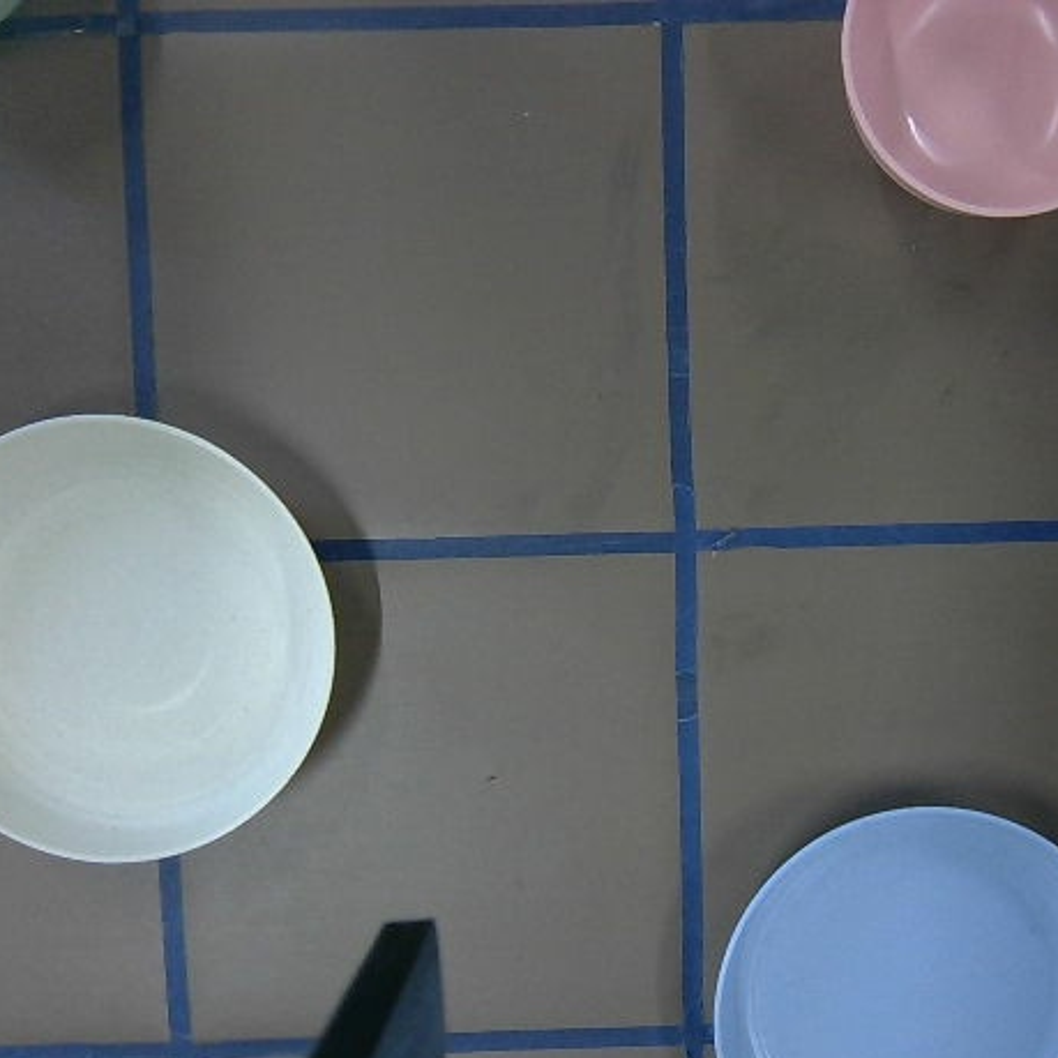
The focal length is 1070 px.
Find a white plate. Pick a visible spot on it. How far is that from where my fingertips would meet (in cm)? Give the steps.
Where the fingertips would meet: at (761, 946), depth ~ 16.0 cm
White plate: at (123, 639), depth ~ 49.3 cm
Ahead = object depth - fingertip depth = 49.3 - 16.0 = 33.3 cm
Right of the fingertips ~ -27.3 cm
Down from the fingertips ~ -1.7 cm
Total distance = sqrt(ahead**2 + right**2 + down**2) = sqrt(33.3**2 + (-27.3)**2 + (-1.7)**2) = 43.1 cm
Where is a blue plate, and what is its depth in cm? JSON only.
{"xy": [918, 969], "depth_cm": 51.7}
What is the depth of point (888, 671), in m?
0.51
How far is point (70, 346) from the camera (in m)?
0.49
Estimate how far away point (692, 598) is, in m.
0.50
